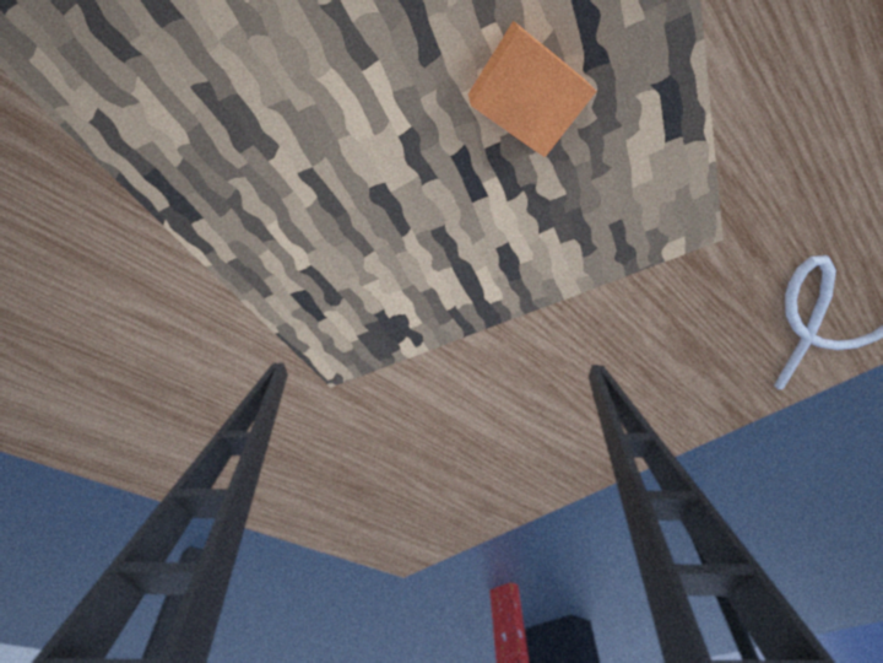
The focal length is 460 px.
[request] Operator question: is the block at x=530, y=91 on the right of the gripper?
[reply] Yes.
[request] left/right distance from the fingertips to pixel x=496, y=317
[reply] 4 centimetres to the right.
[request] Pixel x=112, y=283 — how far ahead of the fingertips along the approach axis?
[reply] 16 centimetres.
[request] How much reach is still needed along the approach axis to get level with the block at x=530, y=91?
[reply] 15 centimetres.
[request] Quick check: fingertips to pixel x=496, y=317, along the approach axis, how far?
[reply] 16 centimetres.
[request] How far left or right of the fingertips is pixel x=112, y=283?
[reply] 21 centimetres to the left.
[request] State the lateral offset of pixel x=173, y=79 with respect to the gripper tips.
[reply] 13 centimetres to the left.
